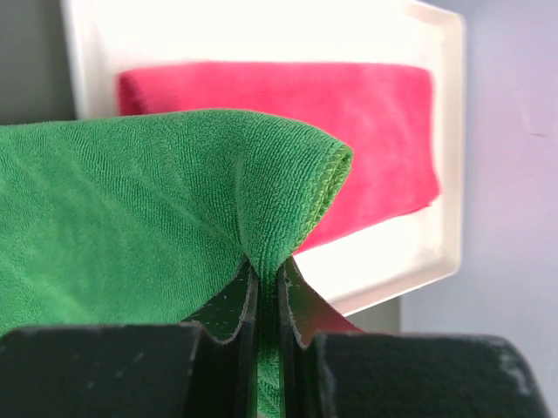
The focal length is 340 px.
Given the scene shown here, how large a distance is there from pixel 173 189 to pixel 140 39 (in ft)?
0.40

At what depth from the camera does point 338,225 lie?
309 mm

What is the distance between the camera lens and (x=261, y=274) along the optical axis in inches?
4.37

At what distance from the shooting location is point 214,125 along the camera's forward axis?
152 mm

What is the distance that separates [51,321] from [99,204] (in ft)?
0.25

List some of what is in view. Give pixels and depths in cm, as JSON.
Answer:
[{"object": "green towel", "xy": [132, 219], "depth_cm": 17.4}]

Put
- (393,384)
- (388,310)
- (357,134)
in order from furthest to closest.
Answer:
1. (388,310)
2. (357,134)
3. (393,384)

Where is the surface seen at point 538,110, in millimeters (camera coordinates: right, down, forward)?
(260, -102, 338)

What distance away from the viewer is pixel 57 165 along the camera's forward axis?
0.18 m

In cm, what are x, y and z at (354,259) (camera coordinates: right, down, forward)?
(7.7, 4.9, 34.8)

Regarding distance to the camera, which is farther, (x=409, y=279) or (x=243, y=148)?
(x=409, y=279)

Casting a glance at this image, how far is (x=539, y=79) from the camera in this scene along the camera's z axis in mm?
333

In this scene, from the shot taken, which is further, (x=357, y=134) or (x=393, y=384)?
(x=357, y=134)

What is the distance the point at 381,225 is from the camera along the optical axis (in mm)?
366

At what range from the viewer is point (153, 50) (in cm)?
22.3

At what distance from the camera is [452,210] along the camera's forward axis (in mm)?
413

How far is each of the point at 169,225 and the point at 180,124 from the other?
50mm

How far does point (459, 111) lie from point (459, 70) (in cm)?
4.6
